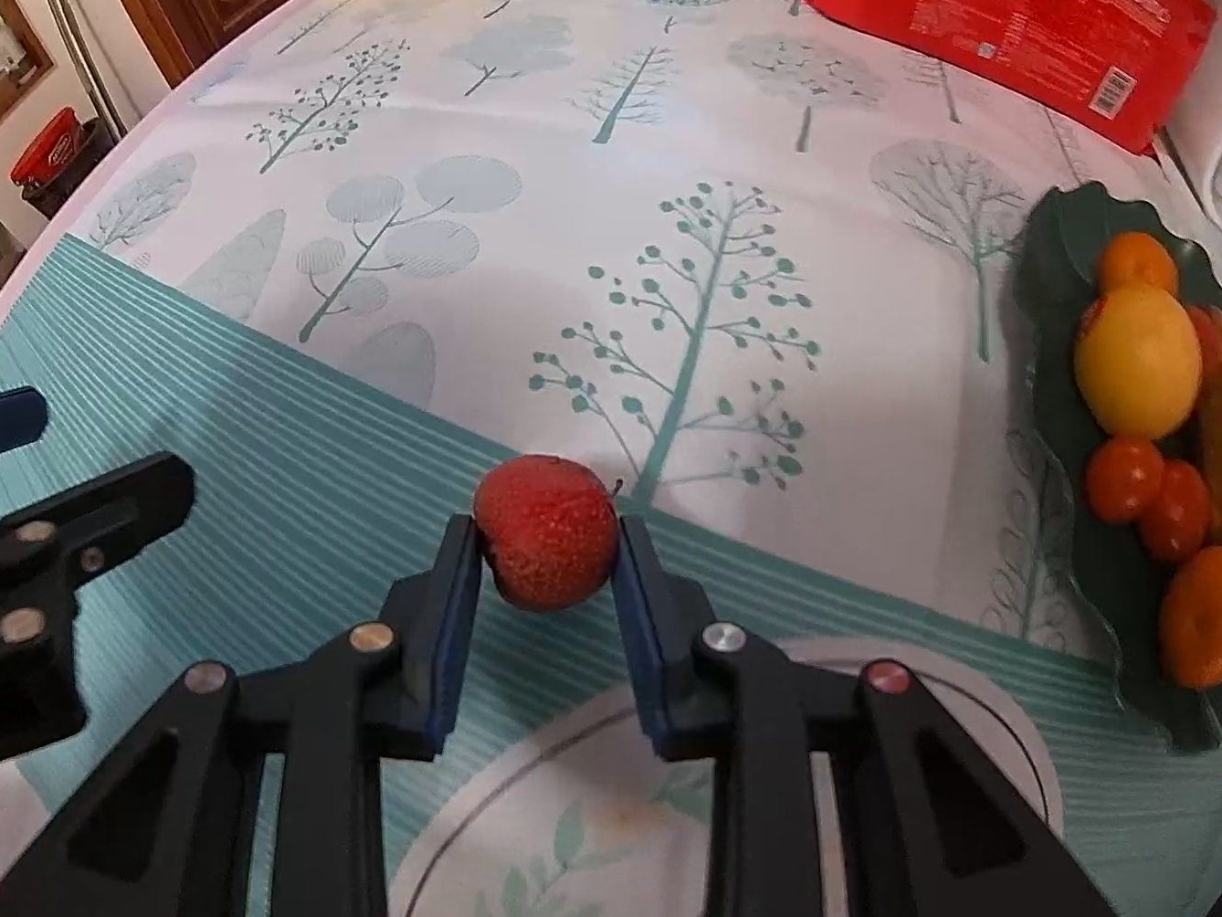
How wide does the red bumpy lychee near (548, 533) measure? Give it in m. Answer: 0.029
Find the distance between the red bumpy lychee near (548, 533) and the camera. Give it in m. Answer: 0.107
